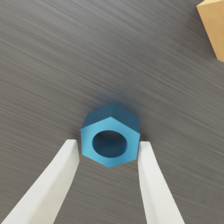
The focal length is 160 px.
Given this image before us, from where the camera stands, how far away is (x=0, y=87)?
0.101 m

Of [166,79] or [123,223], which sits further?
[123,223]

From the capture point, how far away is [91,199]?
0.147m

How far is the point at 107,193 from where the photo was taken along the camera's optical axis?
0.141m

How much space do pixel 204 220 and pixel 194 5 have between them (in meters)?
0.176

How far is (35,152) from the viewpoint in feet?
0.409

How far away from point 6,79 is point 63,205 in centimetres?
12.3

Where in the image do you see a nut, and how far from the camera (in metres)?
(107,146), 0.105 metres

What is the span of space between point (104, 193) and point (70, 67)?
10.9 centimetres

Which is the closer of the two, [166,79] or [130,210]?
[166,79]

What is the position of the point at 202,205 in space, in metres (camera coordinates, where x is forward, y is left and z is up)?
(0.137, -0.080, -0.081)

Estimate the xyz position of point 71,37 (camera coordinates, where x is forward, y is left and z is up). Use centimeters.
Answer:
(8.2, 2.0, 3.7)

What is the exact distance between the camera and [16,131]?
117 millimetres

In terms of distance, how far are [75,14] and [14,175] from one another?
134 millimetres

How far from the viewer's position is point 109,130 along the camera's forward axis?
0.108 meters

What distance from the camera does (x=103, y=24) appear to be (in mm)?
78

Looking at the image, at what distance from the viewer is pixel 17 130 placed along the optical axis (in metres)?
0.116

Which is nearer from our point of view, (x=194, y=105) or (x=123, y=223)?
(x=194, y=105)
